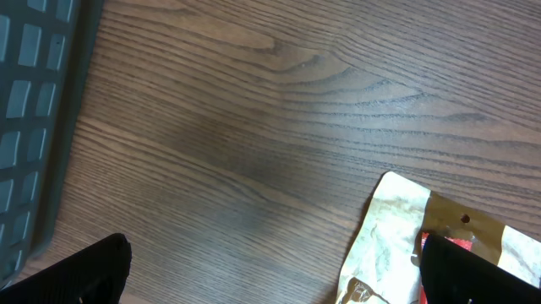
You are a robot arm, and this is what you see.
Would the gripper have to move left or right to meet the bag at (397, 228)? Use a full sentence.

In this image, the bag at (397, 228) sits on the gripper's right.

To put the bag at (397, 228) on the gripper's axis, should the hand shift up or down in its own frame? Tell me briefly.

It's down.

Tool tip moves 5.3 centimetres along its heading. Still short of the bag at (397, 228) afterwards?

yes

